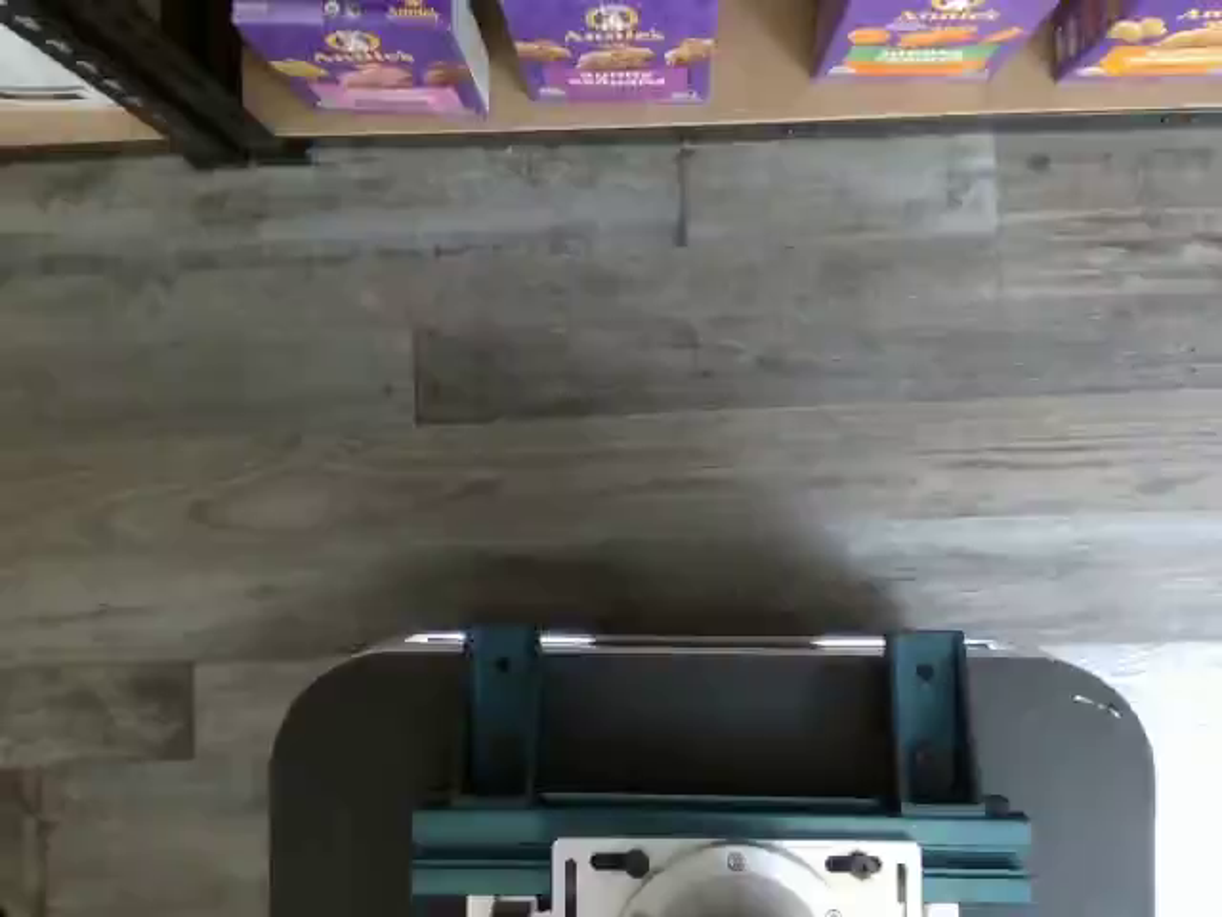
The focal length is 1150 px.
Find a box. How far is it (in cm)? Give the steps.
Position in the image: (646, 48)
Opposite edges: (518, 51), (713, 51)
Size in pixels = 713 - 518 = 195 px
Real size ~ 13.6 cm
Distance = focal length * real size / size in pixels = 1150 * 13.6 / 195 = 80.2 cm
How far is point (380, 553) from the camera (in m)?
0.994
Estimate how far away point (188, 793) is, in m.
0.992
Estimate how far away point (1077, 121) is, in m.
0.977
